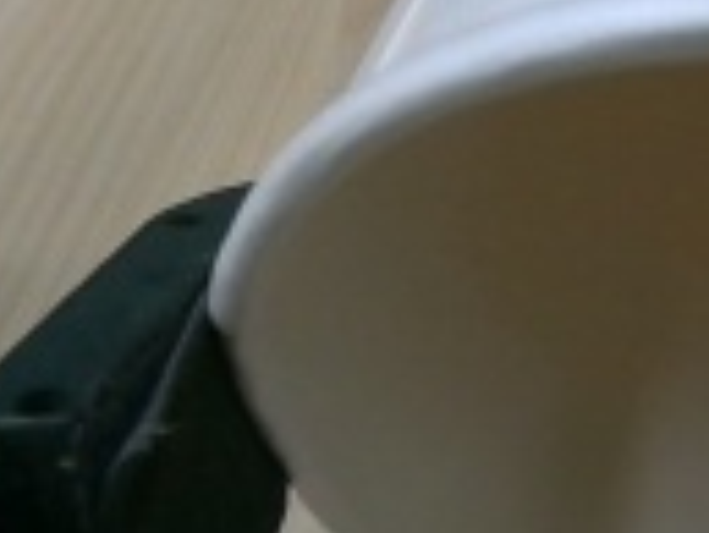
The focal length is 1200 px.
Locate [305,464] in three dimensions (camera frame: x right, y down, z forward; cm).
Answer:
(-0.3, 1.3, 8.5)

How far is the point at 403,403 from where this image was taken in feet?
0.29

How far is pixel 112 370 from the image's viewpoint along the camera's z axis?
0.07 m

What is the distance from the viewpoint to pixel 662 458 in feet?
0.32

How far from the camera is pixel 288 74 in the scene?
0.30m

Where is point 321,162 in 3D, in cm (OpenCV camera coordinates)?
(-0.2, -0.6, 6.6)

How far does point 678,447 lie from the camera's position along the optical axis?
97mm

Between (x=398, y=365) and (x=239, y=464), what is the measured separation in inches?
0.51

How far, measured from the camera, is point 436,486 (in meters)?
0.09

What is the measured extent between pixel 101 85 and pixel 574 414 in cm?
25.0

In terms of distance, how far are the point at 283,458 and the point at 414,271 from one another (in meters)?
0.01

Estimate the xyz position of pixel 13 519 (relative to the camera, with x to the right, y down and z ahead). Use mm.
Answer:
(-17, 13, 71)

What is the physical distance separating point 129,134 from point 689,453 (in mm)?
232

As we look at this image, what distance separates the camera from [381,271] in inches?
3.31

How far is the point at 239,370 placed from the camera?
81 millimetres

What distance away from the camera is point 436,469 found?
0.09 m
